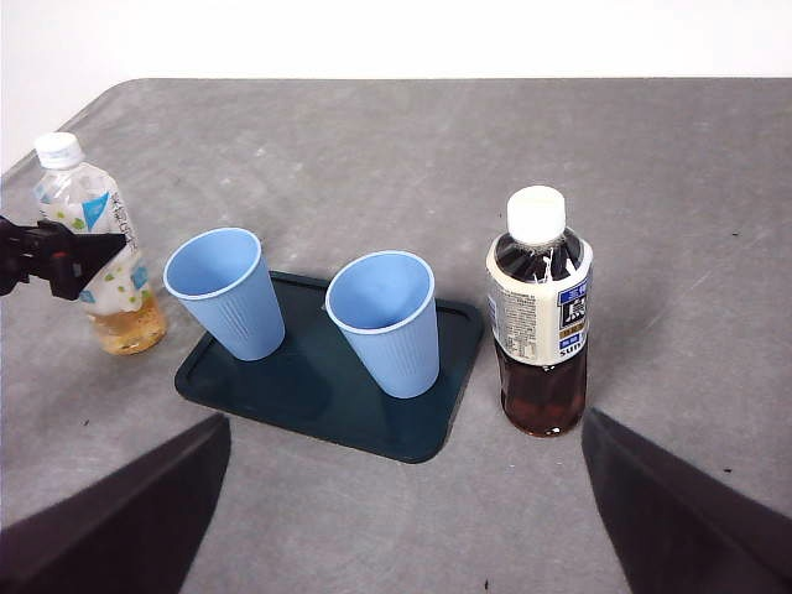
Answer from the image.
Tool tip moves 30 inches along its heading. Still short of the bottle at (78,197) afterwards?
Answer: no
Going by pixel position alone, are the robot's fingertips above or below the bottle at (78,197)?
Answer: below
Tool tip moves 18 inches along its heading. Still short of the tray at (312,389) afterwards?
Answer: no
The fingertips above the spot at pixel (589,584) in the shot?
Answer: yes
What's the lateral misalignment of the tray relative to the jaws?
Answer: 3.3 inches to the left
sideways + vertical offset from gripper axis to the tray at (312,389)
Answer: 3.3 inches to the left, 7.3 inches down
